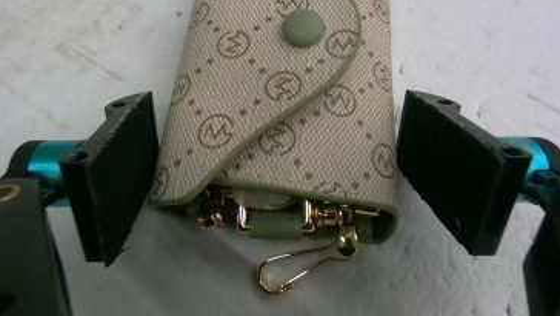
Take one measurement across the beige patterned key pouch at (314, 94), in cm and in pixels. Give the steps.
Physical size ≈ 5.7 cm
Edge pixels: (173, 94), (391, 94)
Size in pixels = 391 - 173 = 218 px
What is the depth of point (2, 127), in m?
0.103
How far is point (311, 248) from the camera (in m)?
0.090
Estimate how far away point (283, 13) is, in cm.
8.4
